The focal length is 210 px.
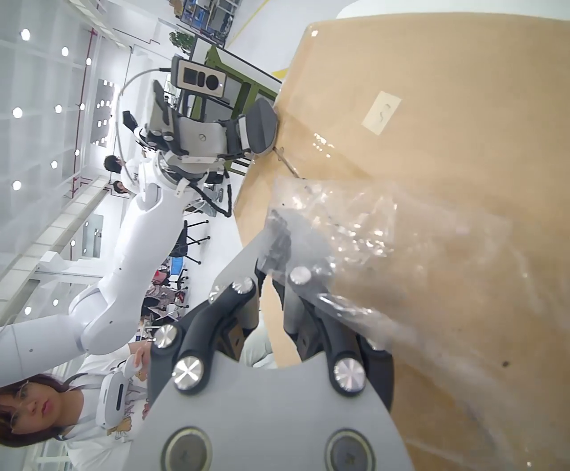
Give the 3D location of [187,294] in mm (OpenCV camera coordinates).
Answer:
(-1618, 1236, 3873)

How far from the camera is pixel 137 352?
30.12 inches

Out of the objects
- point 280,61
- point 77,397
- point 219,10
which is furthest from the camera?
point 219,10

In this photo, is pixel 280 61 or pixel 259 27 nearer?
pixel 280 61

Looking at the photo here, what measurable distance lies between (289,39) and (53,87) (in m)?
5.667

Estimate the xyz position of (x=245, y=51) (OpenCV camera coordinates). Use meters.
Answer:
(-0.512, -2.995, 3.471)

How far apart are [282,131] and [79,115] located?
7.850 meters

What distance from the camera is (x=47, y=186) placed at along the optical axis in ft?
15.958

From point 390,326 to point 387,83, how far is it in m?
0.127

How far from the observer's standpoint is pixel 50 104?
14.262 ft

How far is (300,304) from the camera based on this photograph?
78 mm

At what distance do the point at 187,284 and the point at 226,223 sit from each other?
1891 millimetres

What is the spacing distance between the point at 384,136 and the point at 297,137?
9.7 centimetres

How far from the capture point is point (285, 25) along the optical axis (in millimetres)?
2278

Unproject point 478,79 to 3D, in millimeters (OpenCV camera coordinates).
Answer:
(83, -60, 76)

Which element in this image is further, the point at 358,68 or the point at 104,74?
the point at 104,74

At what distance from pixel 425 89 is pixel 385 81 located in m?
0.029

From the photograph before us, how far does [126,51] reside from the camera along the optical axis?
209.37 inches

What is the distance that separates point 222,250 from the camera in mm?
2759

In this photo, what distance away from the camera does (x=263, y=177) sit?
0.823 ft

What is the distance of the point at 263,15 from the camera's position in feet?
10.154

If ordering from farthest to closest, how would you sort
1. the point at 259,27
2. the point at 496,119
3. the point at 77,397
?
the point at 259,27, the point at 77,397, the point at 496,119

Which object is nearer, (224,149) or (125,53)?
(224,149)
